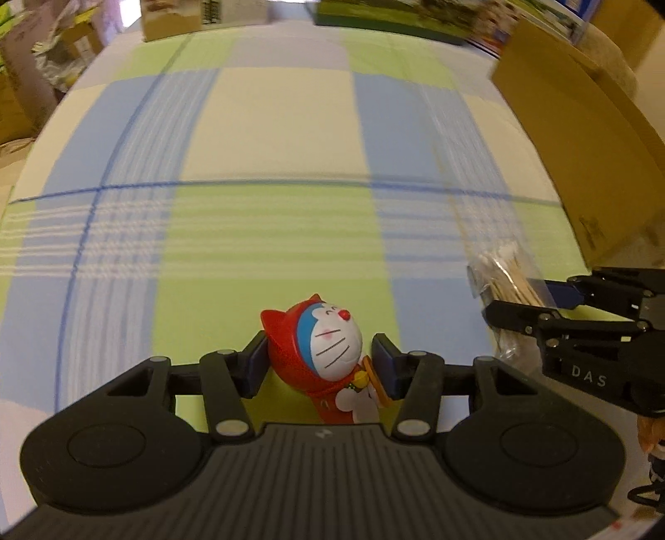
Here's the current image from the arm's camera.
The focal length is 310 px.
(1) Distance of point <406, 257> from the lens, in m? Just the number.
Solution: 0.210
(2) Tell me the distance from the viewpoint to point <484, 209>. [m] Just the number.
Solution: 0.243
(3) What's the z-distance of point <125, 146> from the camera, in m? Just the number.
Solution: 0.222
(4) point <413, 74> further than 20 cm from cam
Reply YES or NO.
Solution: YES
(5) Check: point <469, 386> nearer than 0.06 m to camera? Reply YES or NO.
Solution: NO
